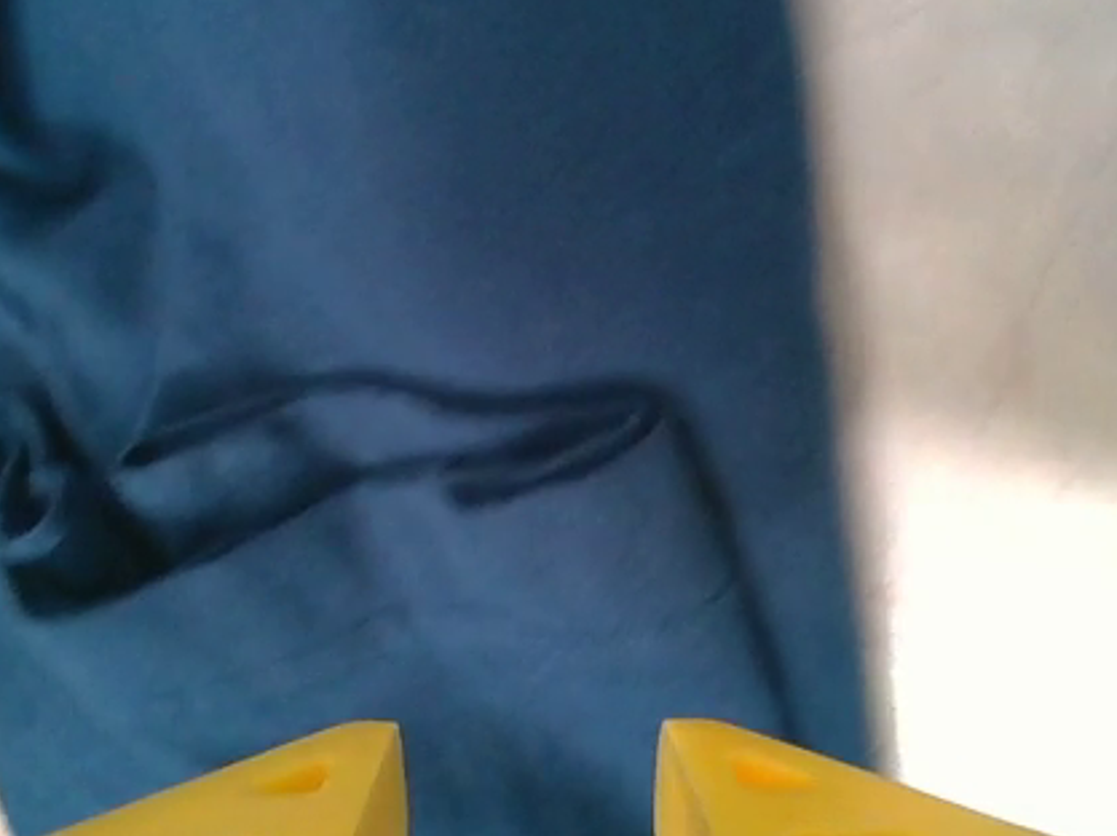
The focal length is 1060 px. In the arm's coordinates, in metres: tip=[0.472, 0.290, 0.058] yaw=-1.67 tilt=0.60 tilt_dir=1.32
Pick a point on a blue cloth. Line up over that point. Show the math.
Blue cloth: pixel (365, 135)
Going straight down, the gripper lands at: (674, 616)
Gap right in the picture ≈ -0.036 m
Gap up in the picture ≈ 0.051 m
Picture right, in the arm's axes = (cos(yaw), sin(yaw)) = (cos(-1.67), sin(-1.67)) = (-0.099, -0.995)
Picture up, in the arm's axes = (-sin(yaw), cos(yaw)) = (0.995, -0.099)
Move = gap right · picture right + gap up · picture up = -0.036 · (-0.099, -0.995) + 0.051 · (0.995, -0.099) = (0.054, 0.031) m
Goal = tip + move = (0.472, 0.290) + (0.054, 0.031) = (0.526, 0.321) m
Length of the move = √(0.054² + 0.031²) = 0.062 m
Lined up already (within 0.02 m)? 0.062 ≥ 0.02, so no
